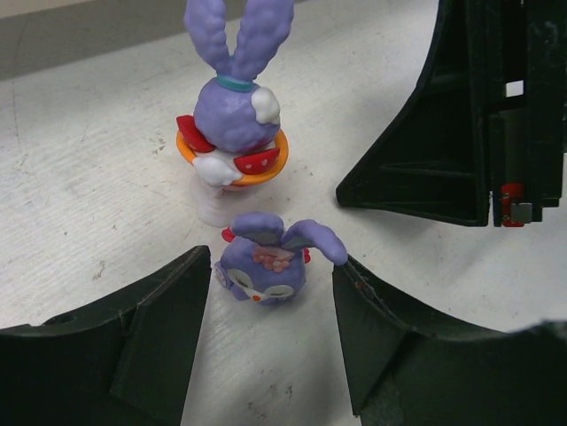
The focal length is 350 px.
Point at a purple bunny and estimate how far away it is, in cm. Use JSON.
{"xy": [236, 111], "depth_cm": 13.5}
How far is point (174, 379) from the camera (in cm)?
10.5
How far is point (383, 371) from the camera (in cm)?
7.4
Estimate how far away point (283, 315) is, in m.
0.178
